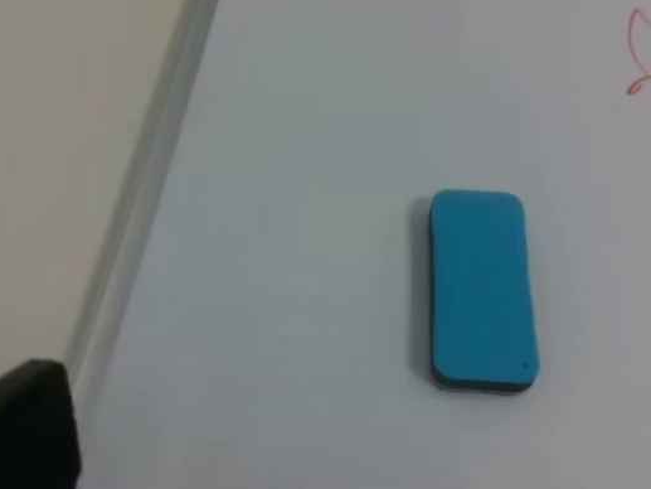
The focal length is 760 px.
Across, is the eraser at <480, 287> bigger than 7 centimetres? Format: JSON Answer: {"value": false}
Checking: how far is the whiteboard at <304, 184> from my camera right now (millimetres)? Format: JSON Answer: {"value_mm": 413}
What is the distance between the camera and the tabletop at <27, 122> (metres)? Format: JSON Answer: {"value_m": 0.422}
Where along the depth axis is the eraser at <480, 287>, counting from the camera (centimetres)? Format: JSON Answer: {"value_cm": 36.8}
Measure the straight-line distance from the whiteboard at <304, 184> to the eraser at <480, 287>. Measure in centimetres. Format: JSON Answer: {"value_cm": 11.1}
